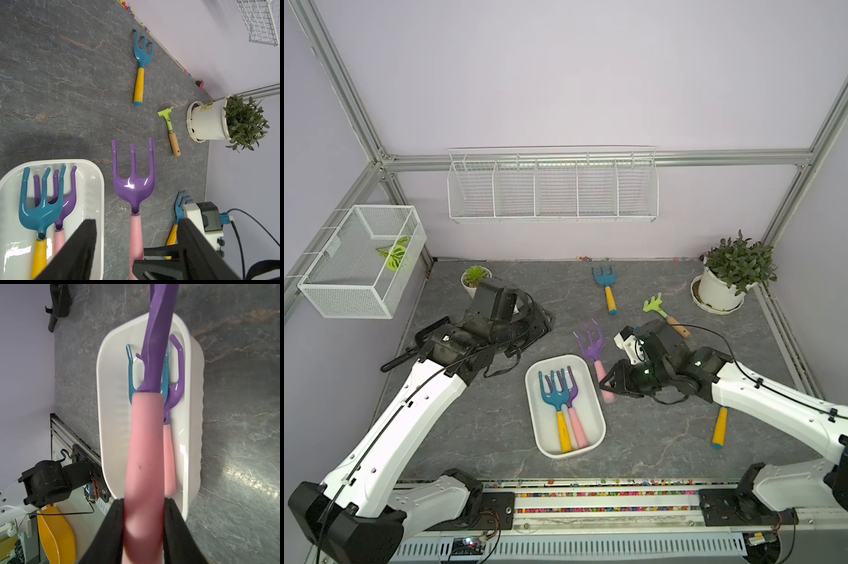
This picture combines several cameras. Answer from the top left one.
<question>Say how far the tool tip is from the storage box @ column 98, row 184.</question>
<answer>22.7 centimeters</answer>
